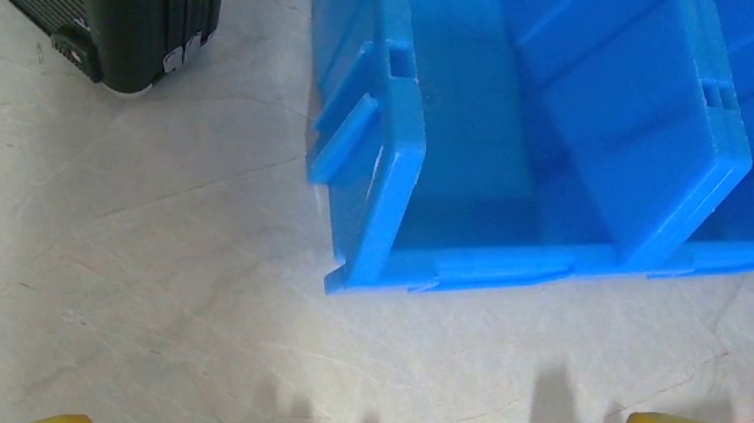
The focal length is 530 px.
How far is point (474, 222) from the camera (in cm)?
29.6
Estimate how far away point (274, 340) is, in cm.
24.9
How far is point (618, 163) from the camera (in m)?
0.254
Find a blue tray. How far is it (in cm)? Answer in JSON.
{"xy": [530, 120], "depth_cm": 31.6}
